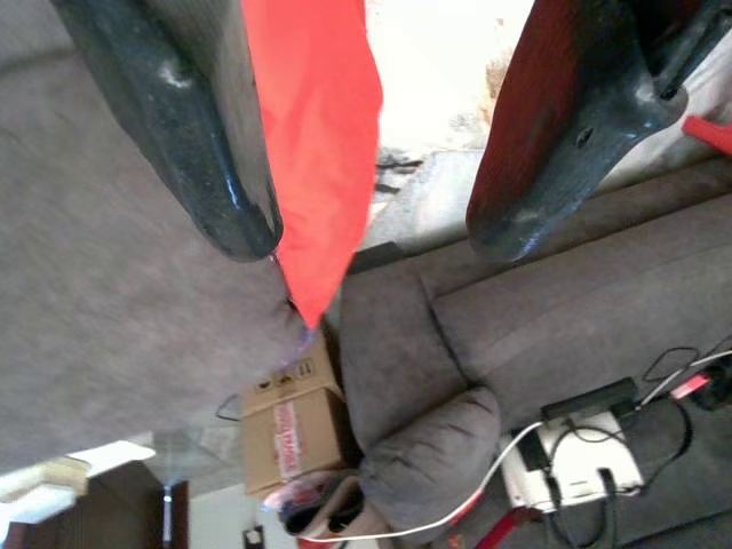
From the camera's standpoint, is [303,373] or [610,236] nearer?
[610,236]

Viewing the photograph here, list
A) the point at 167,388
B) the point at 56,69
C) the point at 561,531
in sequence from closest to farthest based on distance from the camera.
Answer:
1. the point at 56,69
2. the point at 167,388
3. the point at 561,531

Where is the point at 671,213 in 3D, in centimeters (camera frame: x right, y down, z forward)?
(68.2, -13.8, 100.9)

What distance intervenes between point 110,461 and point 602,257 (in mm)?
1083

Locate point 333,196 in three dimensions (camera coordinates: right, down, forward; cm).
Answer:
(-2.6, -5.7, 33.1)

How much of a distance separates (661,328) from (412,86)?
0.691 meters

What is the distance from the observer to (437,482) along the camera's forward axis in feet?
2.603

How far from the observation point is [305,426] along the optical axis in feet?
3.473

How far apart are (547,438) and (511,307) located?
0.393 m

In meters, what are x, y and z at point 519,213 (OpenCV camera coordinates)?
(0.027, -0.011, 0.081)

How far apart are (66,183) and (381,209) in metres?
0.836

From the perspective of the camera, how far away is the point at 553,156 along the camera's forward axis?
0.067 metres

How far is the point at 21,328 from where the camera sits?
26.8 centimetres

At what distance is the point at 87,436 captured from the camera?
344mm

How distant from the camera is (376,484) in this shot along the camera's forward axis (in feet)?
2.613

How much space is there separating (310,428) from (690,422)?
37.23 inches

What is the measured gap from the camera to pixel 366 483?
808mm

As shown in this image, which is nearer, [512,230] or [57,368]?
[512,230]

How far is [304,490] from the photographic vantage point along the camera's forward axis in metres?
0.983

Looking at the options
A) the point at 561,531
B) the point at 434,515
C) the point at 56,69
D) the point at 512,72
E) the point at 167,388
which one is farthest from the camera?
the point at 561,531

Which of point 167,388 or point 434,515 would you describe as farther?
point 434,515

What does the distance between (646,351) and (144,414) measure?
0.946 metres

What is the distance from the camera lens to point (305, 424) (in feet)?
3.478
